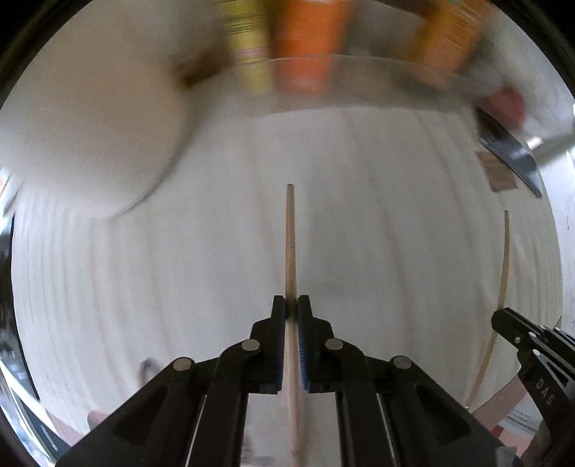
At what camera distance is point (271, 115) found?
0.185 m

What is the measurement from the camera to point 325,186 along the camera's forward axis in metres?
0.171

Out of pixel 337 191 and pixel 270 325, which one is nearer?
pixel 270 325

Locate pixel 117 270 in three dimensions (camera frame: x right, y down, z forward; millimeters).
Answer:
(-170, 28, 160)

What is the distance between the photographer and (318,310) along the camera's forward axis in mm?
154

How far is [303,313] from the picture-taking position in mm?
99

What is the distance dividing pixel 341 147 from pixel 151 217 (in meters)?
0.182

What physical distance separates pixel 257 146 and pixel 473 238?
223 millimetres

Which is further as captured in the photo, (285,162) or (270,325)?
(285,162)

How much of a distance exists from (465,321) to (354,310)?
117 mm

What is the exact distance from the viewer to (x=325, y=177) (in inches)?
6.80

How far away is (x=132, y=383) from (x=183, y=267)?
14.0 cm

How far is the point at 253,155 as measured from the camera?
17.7 centimetres

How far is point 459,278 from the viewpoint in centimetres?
15.5

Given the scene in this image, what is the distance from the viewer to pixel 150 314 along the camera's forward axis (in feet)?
0.505

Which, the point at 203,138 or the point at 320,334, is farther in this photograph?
the point at 203,138

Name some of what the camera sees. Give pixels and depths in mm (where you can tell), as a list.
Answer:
- pale wooden table (395,234): 164 mm
- plain wooden chopstick (290,252)
- clear tray (341,72)

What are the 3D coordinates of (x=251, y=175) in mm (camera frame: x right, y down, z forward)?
(-35, -55, 174)
